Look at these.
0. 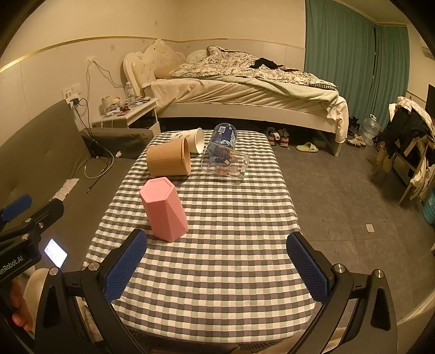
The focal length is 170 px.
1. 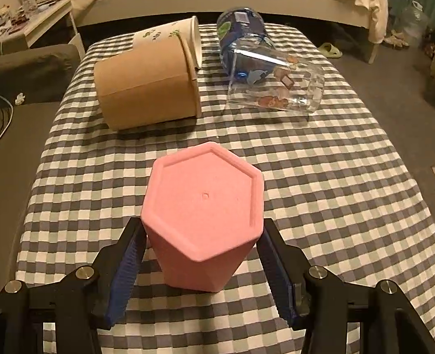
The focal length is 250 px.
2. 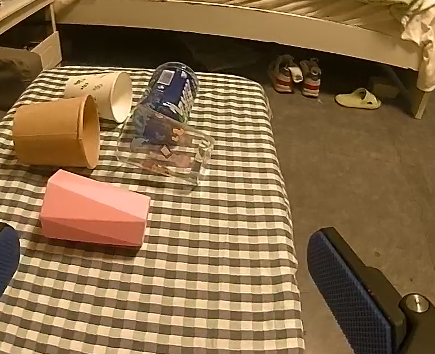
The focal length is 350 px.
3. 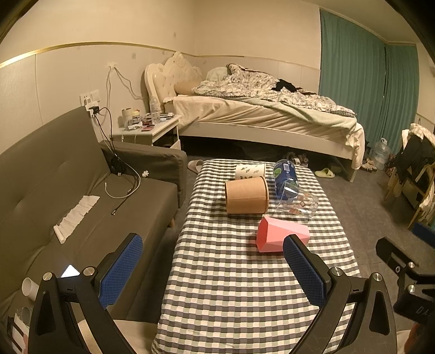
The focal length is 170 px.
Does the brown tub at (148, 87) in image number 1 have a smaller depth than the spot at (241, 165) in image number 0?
yep
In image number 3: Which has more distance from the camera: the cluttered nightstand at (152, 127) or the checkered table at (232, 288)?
the cluttered nightstand
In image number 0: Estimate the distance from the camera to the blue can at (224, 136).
approx. 40.7 cm
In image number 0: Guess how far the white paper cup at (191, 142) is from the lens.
approx. 42.2 cm
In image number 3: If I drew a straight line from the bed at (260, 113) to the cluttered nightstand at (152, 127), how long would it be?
approx. 86.0 cm
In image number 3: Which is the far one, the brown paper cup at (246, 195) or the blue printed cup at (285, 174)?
the blue printed cup
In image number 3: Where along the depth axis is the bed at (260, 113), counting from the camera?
approx. 132.5 cm
